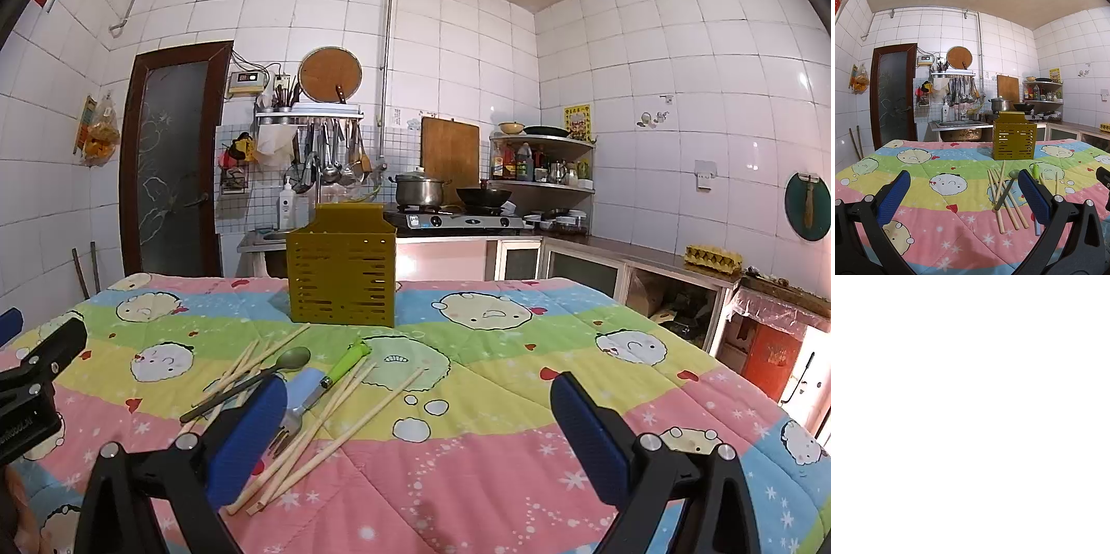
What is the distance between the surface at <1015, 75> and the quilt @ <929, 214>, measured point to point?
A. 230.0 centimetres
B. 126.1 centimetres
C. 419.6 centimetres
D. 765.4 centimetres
A
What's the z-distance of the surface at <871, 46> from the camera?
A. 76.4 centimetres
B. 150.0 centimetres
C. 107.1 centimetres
C
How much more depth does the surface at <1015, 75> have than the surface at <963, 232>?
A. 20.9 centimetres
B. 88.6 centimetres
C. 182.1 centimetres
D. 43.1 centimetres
C
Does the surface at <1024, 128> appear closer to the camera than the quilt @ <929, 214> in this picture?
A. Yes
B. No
B
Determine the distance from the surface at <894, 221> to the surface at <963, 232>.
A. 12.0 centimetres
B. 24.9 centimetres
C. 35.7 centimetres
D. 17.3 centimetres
A
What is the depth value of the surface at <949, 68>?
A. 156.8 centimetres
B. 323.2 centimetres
A
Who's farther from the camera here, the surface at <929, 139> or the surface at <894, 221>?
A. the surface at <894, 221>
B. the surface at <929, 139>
B
